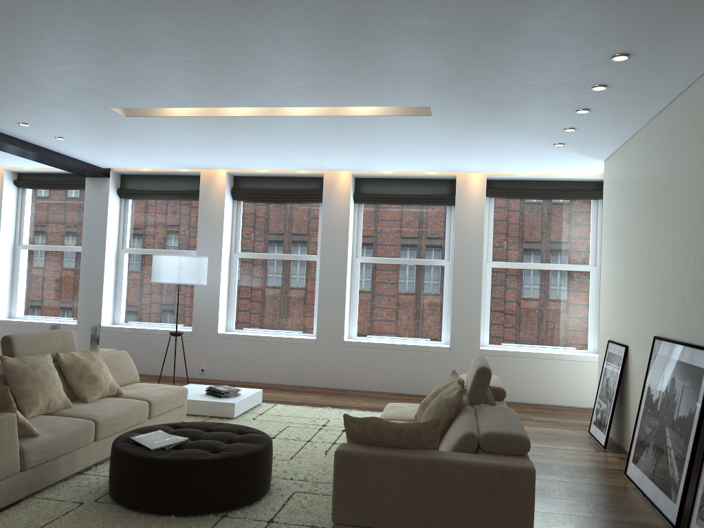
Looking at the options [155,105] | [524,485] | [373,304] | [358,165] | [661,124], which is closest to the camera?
[524,485]

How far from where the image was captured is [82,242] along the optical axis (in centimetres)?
916

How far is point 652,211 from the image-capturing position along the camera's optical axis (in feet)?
17.1

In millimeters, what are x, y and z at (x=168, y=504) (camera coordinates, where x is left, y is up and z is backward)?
(1081, -1412, -3583)

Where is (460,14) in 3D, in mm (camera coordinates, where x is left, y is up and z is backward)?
(-616, 1418, -3468)

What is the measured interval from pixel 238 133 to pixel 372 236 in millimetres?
2952

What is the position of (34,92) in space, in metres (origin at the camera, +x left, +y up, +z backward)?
(2.78, 1.50, -5.34)

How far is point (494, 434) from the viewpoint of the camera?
319 cm

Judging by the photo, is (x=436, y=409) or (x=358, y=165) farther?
(x=358, y=165)

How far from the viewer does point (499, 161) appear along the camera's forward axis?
726 cm

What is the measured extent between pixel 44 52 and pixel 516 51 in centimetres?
330

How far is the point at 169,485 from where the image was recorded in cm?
359

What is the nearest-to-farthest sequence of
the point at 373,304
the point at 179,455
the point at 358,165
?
the point at 179,455 < the point at 358,165 < the point at 373,304

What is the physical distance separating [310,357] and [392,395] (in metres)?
1.26

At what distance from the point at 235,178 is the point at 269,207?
673 millimetres

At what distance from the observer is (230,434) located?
4.26 m

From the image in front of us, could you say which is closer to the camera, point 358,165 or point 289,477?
point 289,477

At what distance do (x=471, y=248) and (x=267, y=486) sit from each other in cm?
499

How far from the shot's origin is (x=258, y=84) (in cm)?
486

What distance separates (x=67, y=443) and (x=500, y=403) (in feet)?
10.2

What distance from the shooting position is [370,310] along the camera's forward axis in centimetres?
872

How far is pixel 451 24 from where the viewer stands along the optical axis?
3598mm

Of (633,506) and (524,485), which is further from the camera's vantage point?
(633,506)
